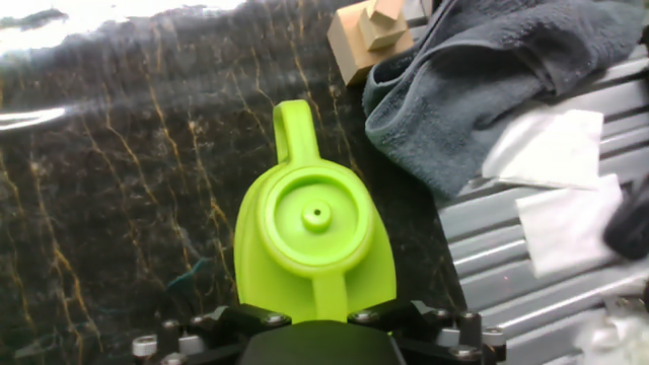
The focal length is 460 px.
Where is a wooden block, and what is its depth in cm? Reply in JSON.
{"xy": [381, 35], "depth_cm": 39.8}
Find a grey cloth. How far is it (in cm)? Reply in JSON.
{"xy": [505, 51], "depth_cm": 44.6}
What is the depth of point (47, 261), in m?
0.423
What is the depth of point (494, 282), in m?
0.496
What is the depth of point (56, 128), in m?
0.432
